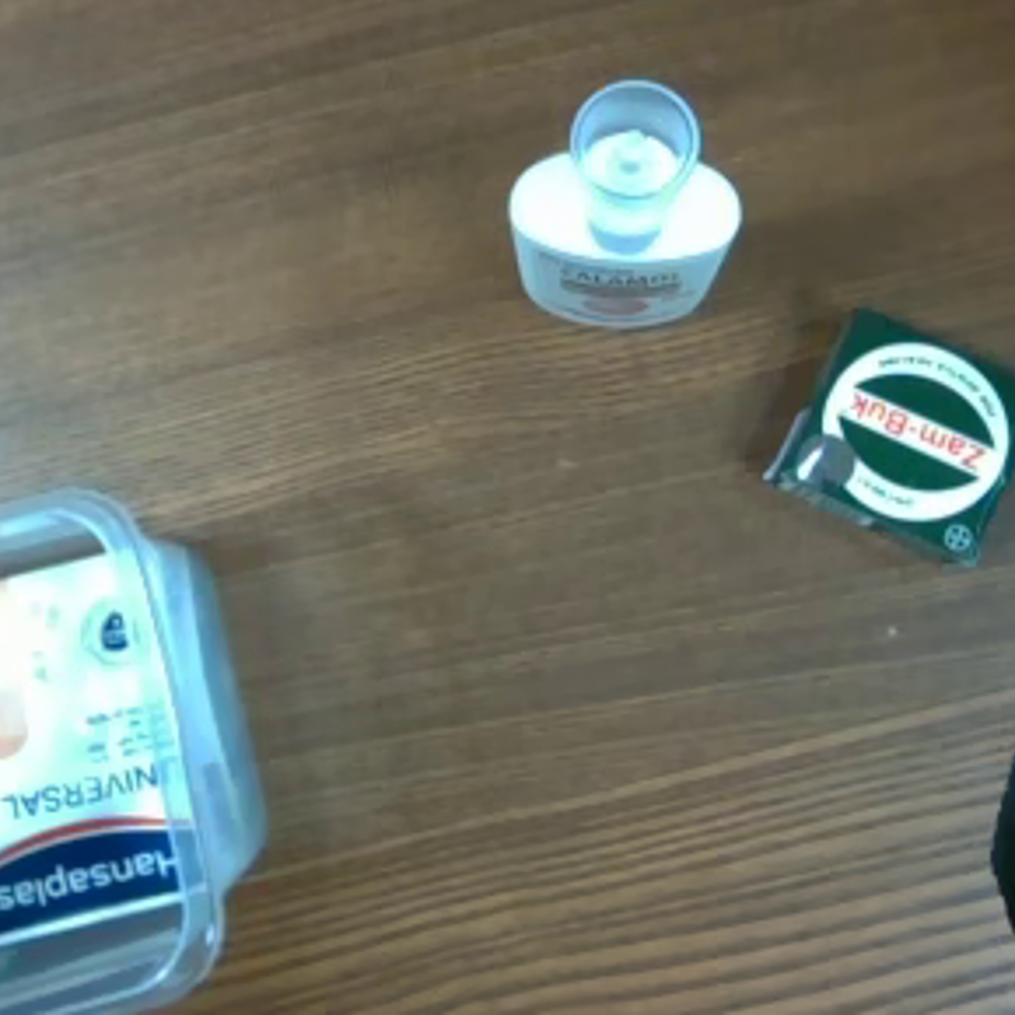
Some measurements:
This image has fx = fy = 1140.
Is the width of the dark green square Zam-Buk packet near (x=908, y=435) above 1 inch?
Yes.

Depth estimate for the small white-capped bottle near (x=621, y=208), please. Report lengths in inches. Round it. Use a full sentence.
In camera coordinates, the small white-capped bottle near (x=621, y=208) has a depth of 11 inches.

